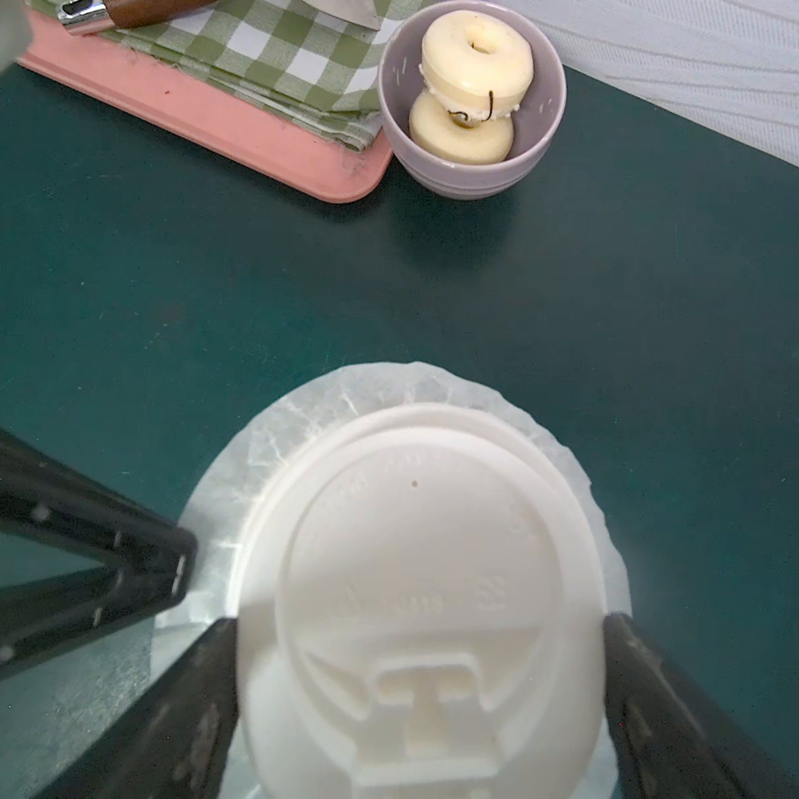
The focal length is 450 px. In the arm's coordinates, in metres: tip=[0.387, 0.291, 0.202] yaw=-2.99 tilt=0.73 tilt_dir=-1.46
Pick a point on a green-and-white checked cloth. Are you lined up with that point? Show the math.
Green-and-white checked cloth: pixel (272, 51)
Where the gripper would land if it went straight down: (405, 648)
Offset right in the image ≈ -0.101 m
Offset up in the image ≈ 0.356 m
Image right, in the arm's axes = (cos(yaw), sin(yaw)) = (cos(-2.99), sin(-2.99)) = (-0.989, -0.151)
Image up, in the arm's axes = (-sin(yaw), cos(yaw)) = (0.151, -0.989)
Move = offset right * image right + offset up * image up = -0.101 * (-0.989, -0.151) + 0.356 * (0.151, -0.989) = (0.154, -0.337) m
New position = tip + move = (0.387, 0.291) + (0.154, -0.337) = (0.541, -0.046) m
Distance to move = sqrt(0.154^2 + (-0.337)^2) = 0.371 m
Lined up (within 0.02 m)? 0.371 >= 0.02, so no
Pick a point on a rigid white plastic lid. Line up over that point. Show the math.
Rigid white plastic lid: pixel (419, 580)
Where the gripper would land if it went straight down: (405, 648)
Offset right in the image ≈ 0.004 m
Offset up in the image ≈ 0.012 m
Image right, in the arm's axes = (cos(yaw), sin(yaw)) = (cos(-2.99), sin(-2.99)) = (-0.989, -0.151)
Image up, in the arm's axes = (-sin(yaw), cos(yaw)) = (0.151, -0.989)
Move = offset right * image right + offset up * image up = 0.004 * (-0.989, -0.151) + 0.012 * (0.151, -0.989) = (-0.002, -0.012) m
New position = tip + move = (0.387, 0.291) + (-0.002, -0.012) = (0.385, 0.279) m
Distance to move = sqrt((-0.002)^2 + (-0.012)^2) = 0.012 m
Lined up before moving (within 0.02 m)? 0.012 < 0.02, so yes
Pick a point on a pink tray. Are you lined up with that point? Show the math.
Pink tray: pixel (99, 68)
Where the gripper would land if it went straight down: (405, 648)
Offset right in the image ≈ -0.232 m
Offset up in the image ≈ 0.337 m
Image right, in the arm's axes = (cos(yaw), sin(yaw)) = (cos(-2.99), sin(-2.99)) = (-0.989, -0.151)
Image up, in the arm's axes = (-sin(yaw), cos(yaw)) = (0.151, -0.989)
Move = offset right * image right + offset up * image up = -0.232 * (-0.989, -0.151) + 0.337 * (0.151, -0.989) = (0.280, -0.298) m
New position = tip + move = (0.387, 0.291) + (0.280, -0.298) = (0.667, -0.007) m
Distance to move = sqrt(0.280^2 + (-0.298)^2) = 0.409 m
Lined up (within 0.02 m)? 0.409 >= 0.02, so no
